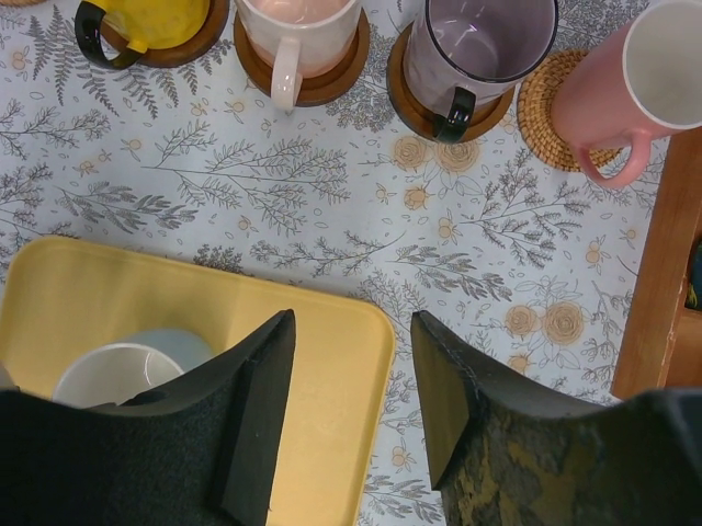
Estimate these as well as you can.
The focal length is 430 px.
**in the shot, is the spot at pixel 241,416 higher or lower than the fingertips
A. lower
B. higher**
A

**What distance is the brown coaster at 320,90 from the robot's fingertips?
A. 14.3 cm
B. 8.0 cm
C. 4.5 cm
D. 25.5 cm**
D

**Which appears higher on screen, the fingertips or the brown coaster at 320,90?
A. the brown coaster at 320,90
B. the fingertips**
A

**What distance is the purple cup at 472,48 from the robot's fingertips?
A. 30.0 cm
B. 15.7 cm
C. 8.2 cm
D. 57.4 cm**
A

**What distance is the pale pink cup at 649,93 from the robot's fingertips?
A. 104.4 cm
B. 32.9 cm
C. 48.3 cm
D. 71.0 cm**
B

